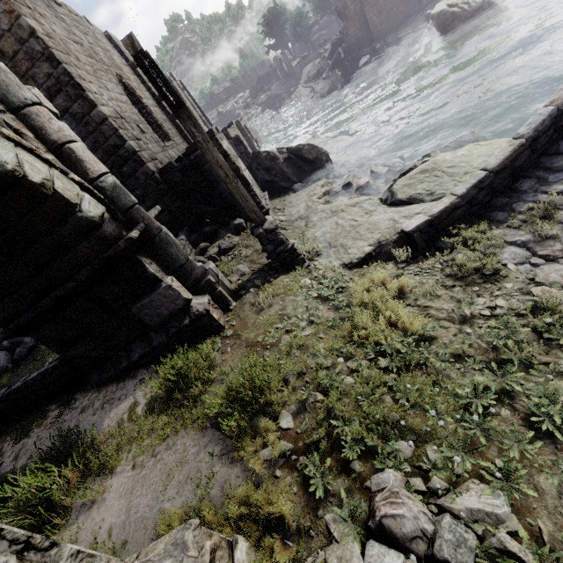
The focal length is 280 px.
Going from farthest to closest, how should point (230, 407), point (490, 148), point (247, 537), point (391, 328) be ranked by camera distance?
point (490, 148) → point (391, 328) → point (230, 407) → point (247, 537)

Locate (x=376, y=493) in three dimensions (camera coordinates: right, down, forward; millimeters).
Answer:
(861, 1908, 2539)

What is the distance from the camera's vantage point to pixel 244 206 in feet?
20.1

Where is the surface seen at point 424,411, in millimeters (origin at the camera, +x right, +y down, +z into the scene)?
(1583, 1437, 3117)

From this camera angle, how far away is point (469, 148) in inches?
300

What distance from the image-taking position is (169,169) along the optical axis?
360 inches

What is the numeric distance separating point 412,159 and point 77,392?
502 inches

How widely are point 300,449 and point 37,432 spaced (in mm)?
5070

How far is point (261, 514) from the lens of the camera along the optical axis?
2895mm

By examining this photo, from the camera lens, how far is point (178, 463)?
3.63 metres

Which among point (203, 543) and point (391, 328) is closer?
point (203, 543)

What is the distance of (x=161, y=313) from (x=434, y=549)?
15.9 ft

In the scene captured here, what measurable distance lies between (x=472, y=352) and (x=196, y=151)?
29.4ft

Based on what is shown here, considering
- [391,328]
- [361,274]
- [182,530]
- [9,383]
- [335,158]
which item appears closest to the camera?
[182,530]

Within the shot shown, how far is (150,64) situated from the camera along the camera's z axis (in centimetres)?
426

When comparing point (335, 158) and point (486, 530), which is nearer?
point (486, 530)

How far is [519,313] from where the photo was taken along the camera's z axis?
3.87 m

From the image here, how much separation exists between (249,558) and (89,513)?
2.34 m

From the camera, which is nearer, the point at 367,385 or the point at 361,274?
the point at 367,385

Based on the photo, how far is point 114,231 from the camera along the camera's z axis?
14.9 ft

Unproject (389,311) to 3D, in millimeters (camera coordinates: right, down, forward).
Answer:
(1766, 497, 4613)

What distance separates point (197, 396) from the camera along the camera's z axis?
14.3 feet

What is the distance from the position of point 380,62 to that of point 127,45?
3627cm
